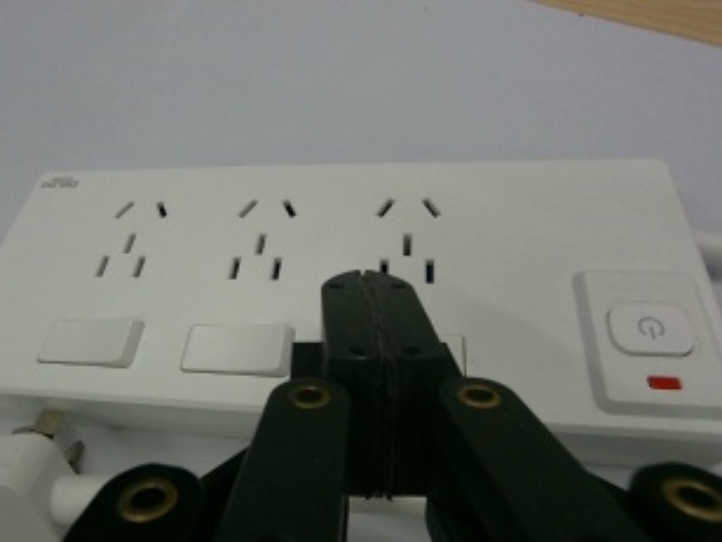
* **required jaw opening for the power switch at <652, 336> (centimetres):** 1.8
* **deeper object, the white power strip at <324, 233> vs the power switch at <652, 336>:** white power strip
